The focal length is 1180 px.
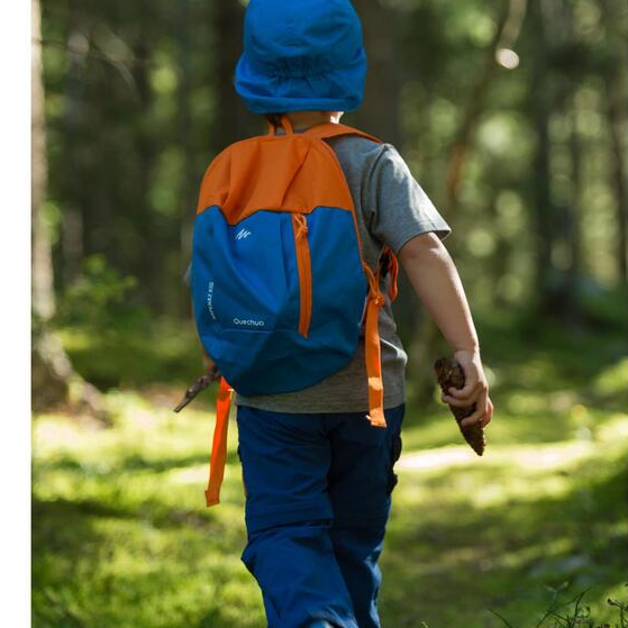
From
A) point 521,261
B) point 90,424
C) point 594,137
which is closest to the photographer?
point 90,424

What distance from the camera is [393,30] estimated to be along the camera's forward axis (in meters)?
11.5

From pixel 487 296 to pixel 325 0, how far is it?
33.7 metres

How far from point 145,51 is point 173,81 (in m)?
10.1

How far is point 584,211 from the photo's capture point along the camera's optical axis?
35546 mm

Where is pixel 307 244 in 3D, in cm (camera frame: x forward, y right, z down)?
(327, -2, -19)

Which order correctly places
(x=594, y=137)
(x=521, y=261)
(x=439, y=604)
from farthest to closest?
1. (x=521, y=261)
2. (x=594, y=137)
3. (x=439, y=604)

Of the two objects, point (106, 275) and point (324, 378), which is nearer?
point (324, 378)

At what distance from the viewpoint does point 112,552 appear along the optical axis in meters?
5.84

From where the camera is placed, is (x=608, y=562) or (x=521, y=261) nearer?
(x=608, y=562)

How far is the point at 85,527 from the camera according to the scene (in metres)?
6.18

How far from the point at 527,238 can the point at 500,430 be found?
25.8 m

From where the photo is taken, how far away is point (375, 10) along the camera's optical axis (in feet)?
37.0

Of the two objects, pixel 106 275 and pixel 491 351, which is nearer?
pixel 106 275

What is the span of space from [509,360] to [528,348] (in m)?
1.66

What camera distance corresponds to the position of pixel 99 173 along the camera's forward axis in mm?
19158

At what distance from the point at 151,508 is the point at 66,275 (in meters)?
10.2

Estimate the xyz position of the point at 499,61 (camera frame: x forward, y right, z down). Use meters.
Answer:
(8.80, 1.38, -1.89)

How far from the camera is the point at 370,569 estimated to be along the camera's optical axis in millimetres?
3653

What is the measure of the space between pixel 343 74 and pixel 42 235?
19.3 feet

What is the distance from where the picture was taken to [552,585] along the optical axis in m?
5.72

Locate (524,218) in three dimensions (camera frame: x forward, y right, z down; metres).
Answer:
(33.39, 5.94, -2.70)

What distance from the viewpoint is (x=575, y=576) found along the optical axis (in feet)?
18.8
